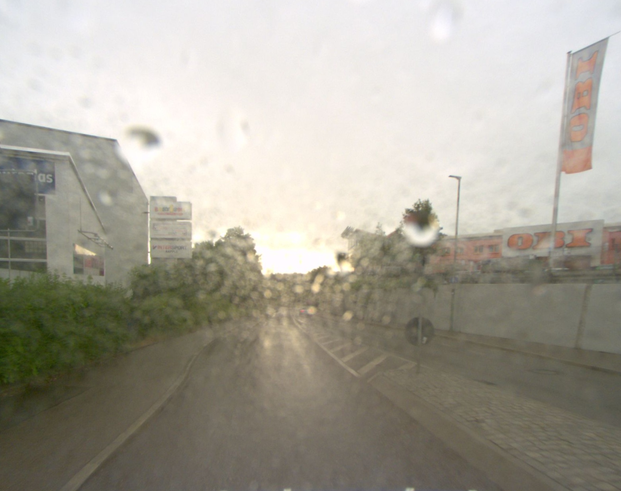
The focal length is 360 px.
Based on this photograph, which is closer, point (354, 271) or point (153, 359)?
point (153, 359)

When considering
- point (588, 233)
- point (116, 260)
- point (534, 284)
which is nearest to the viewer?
point (534, 284)

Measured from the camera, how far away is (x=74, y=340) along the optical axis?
710 cm

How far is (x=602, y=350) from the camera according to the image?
1127cm

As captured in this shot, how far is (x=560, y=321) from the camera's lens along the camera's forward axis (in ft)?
42.7

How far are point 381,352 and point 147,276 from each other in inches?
593

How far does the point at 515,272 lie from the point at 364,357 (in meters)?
9.42

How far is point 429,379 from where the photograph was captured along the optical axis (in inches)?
277

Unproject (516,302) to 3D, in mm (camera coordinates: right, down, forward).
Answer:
(8424, 2417, 15326)

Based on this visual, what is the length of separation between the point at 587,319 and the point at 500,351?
267 centimetres

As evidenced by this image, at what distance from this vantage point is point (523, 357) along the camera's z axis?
11.5 m

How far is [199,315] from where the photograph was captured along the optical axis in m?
22.4

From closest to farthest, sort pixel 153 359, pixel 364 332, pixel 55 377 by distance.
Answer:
pixel 55 377 → pixel 153 359 → pixel 364 332

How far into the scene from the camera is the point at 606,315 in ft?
37.8

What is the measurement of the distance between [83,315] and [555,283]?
16.2 meters

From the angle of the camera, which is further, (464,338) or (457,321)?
(457,321)

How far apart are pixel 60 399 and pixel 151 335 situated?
9021 millimetres

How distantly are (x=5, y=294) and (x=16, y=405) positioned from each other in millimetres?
1905

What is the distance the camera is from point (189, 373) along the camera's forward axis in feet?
28.3

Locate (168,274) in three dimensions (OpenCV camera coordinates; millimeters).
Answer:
(-8814, 1777, 21796)

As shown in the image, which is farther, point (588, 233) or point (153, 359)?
point (588, 233)

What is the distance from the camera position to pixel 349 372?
8.87 m

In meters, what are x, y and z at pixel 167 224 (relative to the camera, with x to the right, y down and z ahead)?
(-10.72, -1.45, 27.06)
